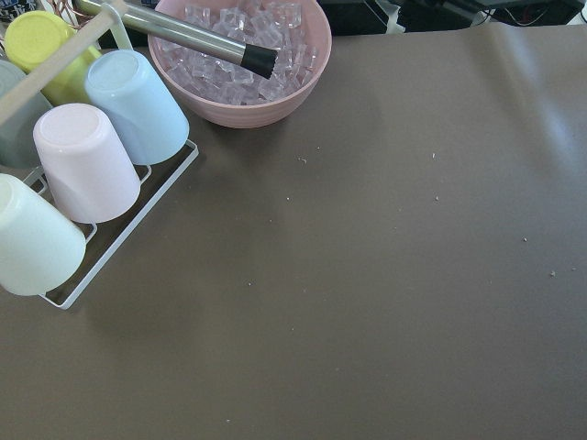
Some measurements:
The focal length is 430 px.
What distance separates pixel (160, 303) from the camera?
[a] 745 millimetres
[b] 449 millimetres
b
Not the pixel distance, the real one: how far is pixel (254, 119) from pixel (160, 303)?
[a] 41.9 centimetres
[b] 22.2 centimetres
b
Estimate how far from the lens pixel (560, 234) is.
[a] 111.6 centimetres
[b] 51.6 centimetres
b
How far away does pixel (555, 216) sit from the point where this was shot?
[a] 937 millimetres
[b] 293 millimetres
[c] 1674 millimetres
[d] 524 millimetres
d
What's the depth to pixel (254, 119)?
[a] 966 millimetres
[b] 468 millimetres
b
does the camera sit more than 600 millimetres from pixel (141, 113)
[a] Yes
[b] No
b
